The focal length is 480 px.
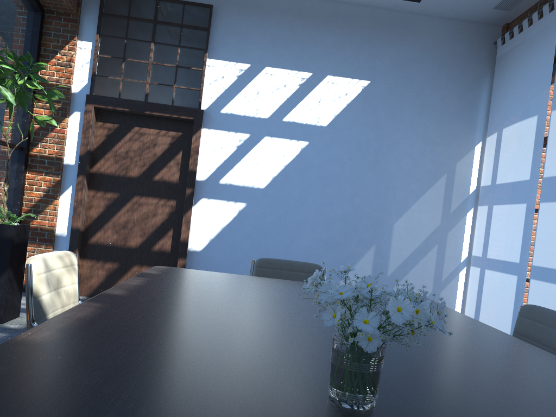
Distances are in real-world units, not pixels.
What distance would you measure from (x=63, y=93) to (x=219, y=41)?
1970 millimetres

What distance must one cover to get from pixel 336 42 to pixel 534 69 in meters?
2.26

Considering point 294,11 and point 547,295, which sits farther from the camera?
point 294,11

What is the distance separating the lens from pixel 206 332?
1.56 m

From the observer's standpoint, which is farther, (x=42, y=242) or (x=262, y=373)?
(x=42, y=242)

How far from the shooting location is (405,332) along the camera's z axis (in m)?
0.96

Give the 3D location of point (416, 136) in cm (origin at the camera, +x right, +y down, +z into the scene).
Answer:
(174, -116, 607)

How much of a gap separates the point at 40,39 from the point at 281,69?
288 centimetres

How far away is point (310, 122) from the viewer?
5.98 m

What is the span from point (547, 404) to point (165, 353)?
1.00 meters

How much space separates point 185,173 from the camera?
19.5ft

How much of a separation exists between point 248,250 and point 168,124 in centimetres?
184

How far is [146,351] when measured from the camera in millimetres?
1273

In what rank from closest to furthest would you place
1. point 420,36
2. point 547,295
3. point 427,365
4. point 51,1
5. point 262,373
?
1. point 262,373
2. point 427,365
3. point 547,295
4. point 51,1
5. point 420,36

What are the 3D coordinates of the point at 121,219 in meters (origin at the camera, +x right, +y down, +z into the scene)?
(-1.92, -0.11, 5.92)

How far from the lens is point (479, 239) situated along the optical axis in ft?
19.3

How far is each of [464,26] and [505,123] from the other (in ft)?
4.71

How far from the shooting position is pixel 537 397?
4.19 ft

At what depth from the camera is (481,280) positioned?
5724 mm

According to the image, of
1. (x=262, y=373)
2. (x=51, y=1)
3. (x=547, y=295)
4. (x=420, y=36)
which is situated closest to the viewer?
(x=262, y=373)

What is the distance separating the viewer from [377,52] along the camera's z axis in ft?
19.7

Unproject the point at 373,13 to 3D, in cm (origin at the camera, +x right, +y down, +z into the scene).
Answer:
(120, -268, 601)

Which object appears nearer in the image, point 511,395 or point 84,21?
point 511,395
